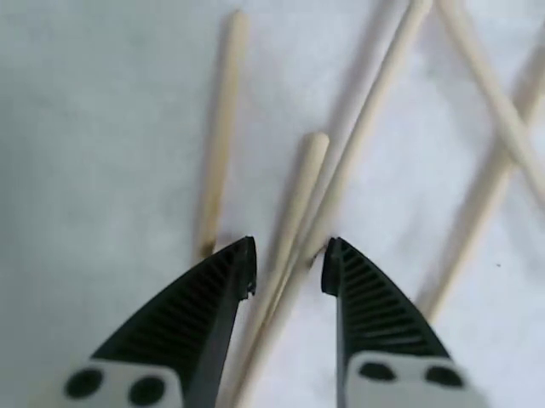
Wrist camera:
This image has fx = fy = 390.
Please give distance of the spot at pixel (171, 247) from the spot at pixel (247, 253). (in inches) 1.1 inches
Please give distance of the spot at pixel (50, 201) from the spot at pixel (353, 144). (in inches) 3.9 inches
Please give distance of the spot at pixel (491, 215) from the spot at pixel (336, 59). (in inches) 2.9 inches
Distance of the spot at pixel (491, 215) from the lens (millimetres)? 128 millimetres
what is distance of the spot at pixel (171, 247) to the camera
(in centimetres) 13.1 centimetres
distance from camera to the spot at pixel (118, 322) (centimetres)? 13.8 centimetres
